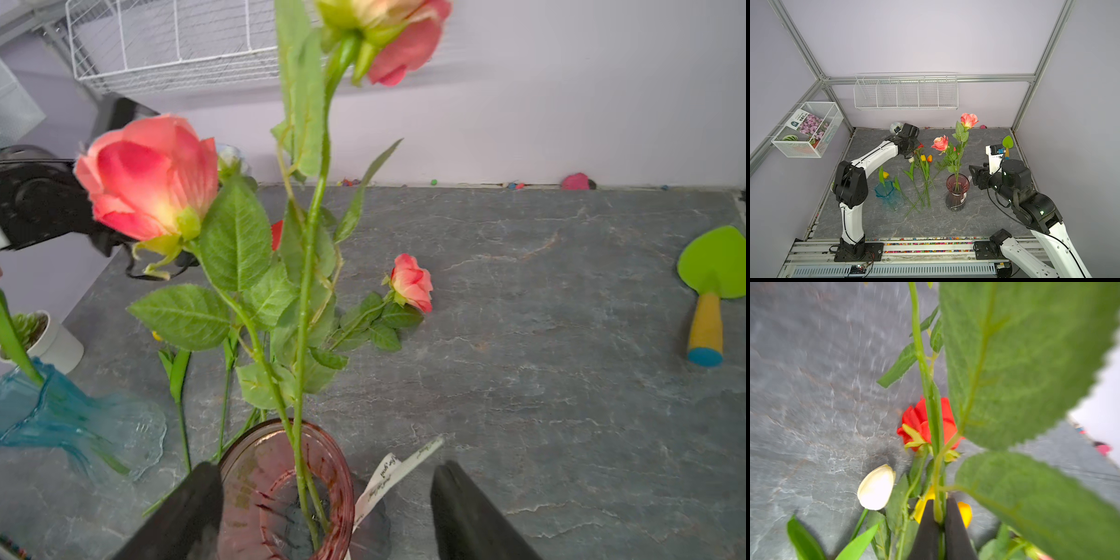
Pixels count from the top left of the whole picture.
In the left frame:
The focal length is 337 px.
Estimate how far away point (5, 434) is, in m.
0.320
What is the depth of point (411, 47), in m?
0.146
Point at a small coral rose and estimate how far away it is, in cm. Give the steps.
Location: (412, 281)
Endpoints: (391, 273), (431, 290)
Apparent size = sqrt((431 - 391)^2 + (290 - 273)^2) = 43 px
Actual size: about 6.1 cm
Distance = focal length * actual size / apparent size = 337 * 6.1 / 43 = 47.8 cm
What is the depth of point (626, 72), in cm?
43.7
